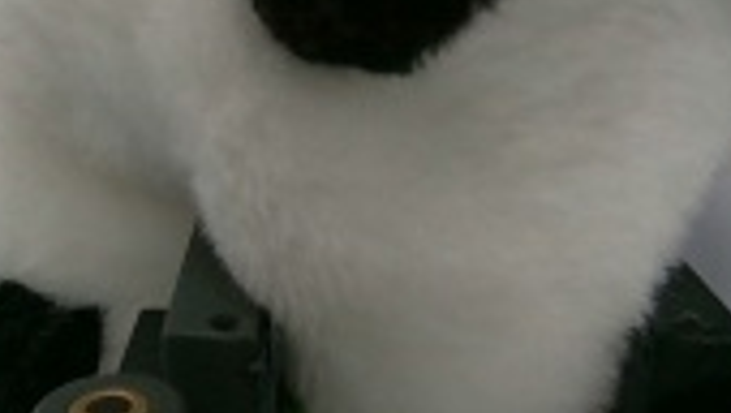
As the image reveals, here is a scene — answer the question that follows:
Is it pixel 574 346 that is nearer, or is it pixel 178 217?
pixel 574 346

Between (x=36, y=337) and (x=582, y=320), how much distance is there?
0.258ft

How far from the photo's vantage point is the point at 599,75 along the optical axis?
0.075 m

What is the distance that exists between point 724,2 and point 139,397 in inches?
2.59

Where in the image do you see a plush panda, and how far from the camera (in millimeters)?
[389, 126], 77 millimeters

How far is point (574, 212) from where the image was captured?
7.7 cm

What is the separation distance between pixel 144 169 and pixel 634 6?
53 mm

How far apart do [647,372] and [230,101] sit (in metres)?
0.041

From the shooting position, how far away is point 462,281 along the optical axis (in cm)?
7.8

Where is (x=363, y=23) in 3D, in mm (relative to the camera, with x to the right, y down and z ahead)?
(0, -15, 78)

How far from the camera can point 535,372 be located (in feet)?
0.263

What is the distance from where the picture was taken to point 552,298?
0.256 feet

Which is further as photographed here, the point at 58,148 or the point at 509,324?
the point at 58,148

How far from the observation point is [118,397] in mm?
73

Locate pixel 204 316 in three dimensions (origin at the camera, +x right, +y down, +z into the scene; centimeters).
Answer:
(-1.4, 0.9, 8.0)

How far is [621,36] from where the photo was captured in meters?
0.076

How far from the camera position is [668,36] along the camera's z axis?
0.276 ft
